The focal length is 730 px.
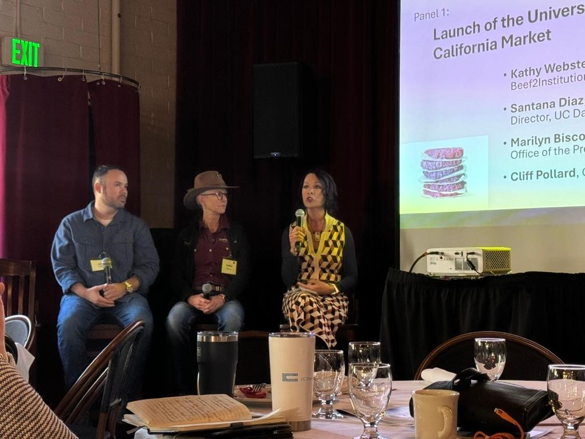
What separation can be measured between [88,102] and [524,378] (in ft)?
10.4

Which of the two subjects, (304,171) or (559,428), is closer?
(559,428)

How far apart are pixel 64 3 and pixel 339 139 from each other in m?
1.99

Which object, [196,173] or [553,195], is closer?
[553,195]

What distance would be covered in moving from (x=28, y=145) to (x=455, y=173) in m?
2.41

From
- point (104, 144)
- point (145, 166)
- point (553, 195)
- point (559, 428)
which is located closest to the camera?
point (559, 428)

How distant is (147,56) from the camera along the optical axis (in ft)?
17.0

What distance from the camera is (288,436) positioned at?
109cm

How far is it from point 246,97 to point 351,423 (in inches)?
158

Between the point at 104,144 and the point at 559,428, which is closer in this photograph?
the point at 559,428

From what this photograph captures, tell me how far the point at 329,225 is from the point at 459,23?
1.34 metres

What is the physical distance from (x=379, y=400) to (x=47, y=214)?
11.4 feet

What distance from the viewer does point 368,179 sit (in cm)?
454

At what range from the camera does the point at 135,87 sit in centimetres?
455

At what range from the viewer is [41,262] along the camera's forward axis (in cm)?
416

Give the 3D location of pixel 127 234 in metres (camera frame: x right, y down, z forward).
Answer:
(-0.93, 0.09, 4.11)

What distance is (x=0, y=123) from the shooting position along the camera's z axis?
4.18 meters

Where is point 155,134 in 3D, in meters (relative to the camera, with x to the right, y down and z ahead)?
(-0.99, -0.61, 5.24)

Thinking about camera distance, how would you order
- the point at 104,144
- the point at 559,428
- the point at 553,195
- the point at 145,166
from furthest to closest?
1. the point at 145,166
2. the point at 104,144
3. the point at 553,195
4. the point at 559,428

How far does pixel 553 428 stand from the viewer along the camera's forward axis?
47.3 inches

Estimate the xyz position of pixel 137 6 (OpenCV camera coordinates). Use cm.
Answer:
(-109, -150, 513)

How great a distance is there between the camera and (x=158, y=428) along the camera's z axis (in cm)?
107

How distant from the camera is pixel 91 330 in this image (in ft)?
12.7
